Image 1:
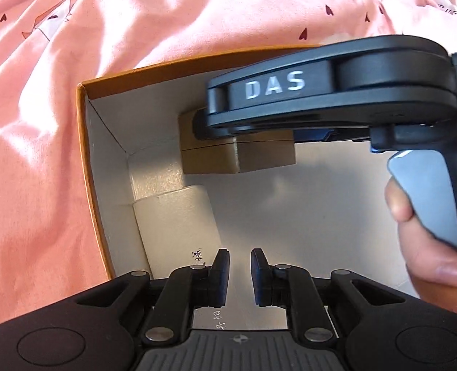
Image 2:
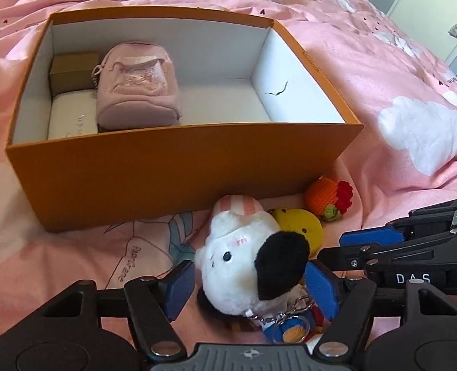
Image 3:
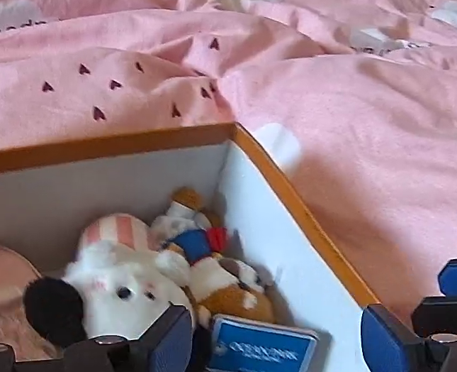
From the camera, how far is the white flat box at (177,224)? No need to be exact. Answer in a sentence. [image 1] The camera is 198 mm from the white flat box at (177,224).
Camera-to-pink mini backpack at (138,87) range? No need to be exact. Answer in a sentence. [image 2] I'd estimate 274 mm.
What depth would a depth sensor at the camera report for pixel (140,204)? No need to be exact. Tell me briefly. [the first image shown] 198 mm, roughly.
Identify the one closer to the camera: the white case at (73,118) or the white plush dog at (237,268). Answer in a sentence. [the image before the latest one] It looks like the white plush dog is nearer.
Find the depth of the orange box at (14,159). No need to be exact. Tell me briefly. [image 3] Depth: 281 mm.
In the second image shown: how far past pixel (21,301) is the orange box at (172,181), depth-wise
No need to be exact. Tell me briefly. by 81 mm
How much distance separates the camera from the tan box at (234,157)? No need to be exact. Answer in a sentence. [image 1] Its depth is about 151 mm.
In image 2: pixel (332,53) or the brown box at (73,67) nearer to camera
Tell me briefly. The brown box at (73,67).
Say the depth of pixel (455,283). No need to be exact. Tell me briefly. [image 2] Around 100 mm.
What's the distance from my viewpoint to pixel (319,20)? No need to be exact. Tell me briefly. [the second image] Looks like 628 mm.
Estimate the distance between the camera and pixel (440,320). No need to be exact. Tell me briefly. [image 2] Approximately 55 mm.
